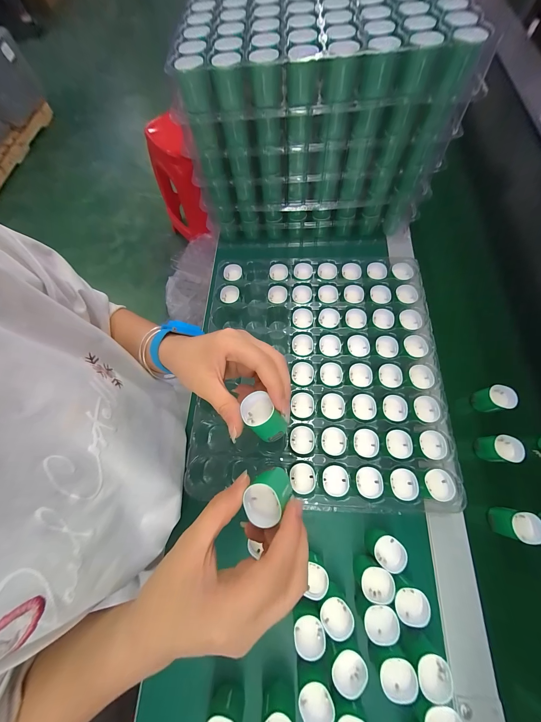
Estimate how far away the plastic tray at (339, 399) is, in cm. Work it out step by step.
Edge pixels: (186, 473), (461, 475)
Real size ≈ 35.4 cm
Apparent size = √((461 - 186)² + (475 - 473)²) = 275 px
Focal length ≈ 250 px
Distance = focal length · real size / apparent size = 250 · 35.4 / 275 = 32.2 cm
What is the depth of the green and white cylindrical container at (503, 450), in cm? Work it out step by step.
Edge pixels: (474, 447), (526, 451)
Real size ≈ 6.0 cm
Apparent size = √((526 - 474)² + (451 - 447)²) = 52 px
Distance = focal length · real size / apparent size = 250 · 6.0 / 52 = 28.8 cm
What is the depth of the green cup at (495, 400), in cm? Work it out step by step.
Edge pixels: (471, 401), (518, 395)
Real size ≈ 5.8 cm
Apparent size = √((518 - 471)² + (401 - 395)²) = 47 px
Distance = focal length · real size / apparent size = 250 · 5.8 / 47 = 30.9 cm
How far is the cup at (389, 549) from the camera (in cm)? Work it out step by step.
Edge pixels: (367, 531), (405, 569)
Real size ≈ 5.5 cm
Apparent size = √((405 - 367)² + (569 - 531)²) = 54 px
Distance = focal length · real size / apparent size = 250 · 5.5 / 54 = 25.5 cm
